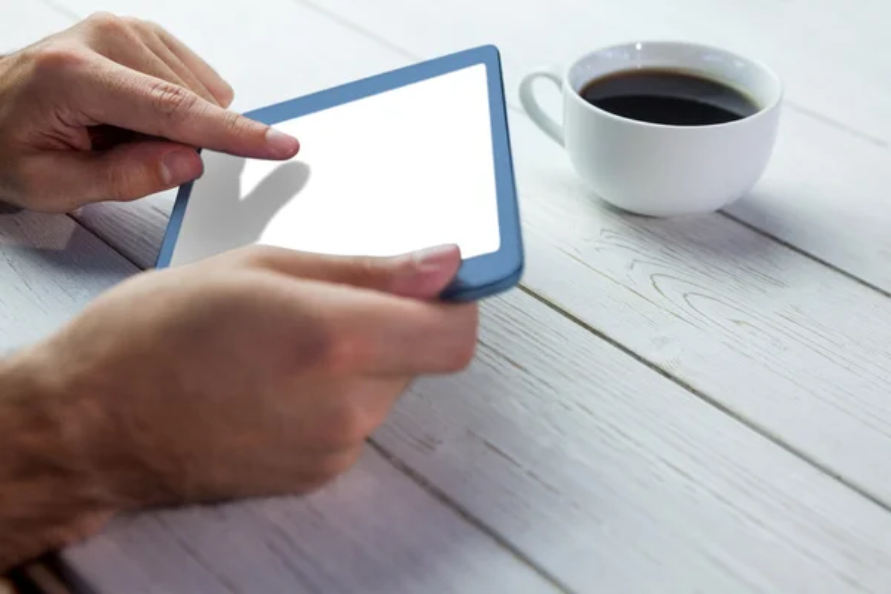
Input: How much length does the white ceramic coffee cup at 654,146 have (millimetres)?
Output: 118 mm
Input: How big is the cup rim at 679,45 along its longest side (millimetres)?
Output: 105 mm
